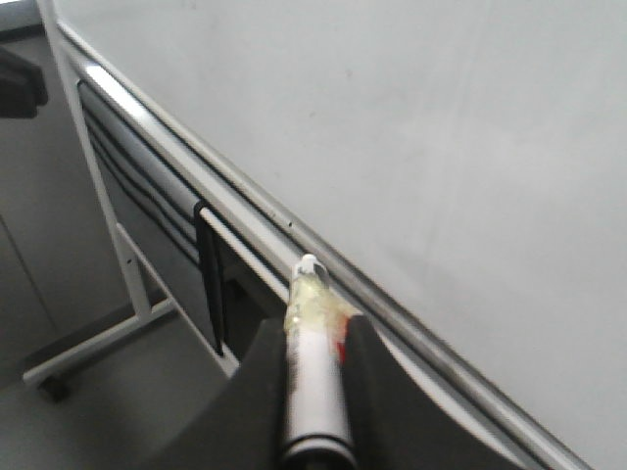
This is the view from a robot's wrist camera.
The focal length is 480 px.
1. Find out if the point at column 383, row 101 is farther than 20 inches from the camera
No
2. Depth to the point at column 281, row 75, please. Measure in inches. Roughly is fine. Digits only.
12
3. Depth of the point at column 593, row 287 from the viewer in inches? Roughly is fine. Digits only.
8
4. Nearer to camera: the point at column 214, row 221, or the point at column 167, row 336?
point at column 214, row 221
